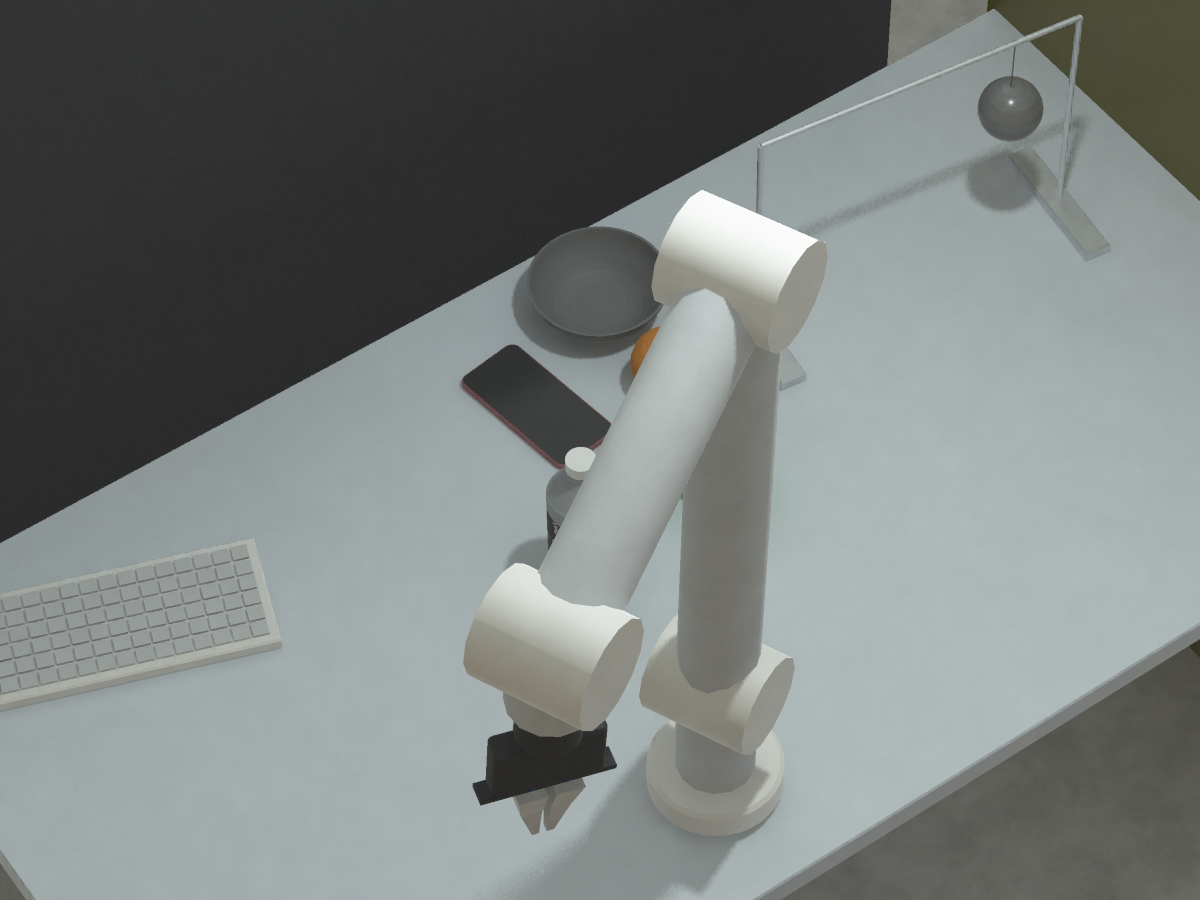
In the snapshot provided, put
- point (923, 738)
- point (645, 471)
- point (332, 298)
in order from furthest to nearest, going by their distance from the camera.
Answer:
point (332, 298) → point (923, 738) → point (645, 471)

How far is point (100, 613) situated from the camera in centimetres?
384.8

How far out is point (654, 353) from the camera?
10.335 feet

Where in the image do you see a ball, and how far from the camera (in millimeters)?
[1010,109], 3973 millimeters

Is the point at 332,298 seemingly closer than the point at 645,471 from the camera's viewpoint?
No

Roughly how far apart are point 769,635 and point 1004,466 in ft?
1.040

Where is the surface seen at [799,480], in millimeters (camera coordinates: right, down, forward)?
(200, 31, 3958)

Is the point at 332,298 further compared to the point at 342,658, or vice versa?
the point at 332,298

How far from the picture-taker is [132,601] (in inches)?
151.84

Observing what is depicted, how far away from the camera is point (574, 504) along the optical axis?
3.134m

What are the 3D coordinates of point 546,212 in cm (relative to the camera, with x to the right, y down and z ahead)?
(-6.1, -26.9, 446.5)

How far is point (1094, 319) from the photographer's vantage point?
408.1 centimetres

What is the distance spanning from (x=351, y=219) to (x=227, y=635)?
61.1 centimetres

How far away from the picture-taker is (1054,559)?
12.776 feet

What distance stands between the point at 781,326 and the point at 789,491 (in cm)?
80.1

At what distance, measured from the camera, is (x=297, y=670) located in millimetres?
3825

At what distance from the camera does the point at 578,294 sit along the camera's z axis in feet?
13.471

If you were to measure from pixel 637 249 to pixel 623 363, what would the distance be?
0.131m

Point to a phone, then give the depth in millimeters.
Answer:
(535, 404), 4012 millimeters
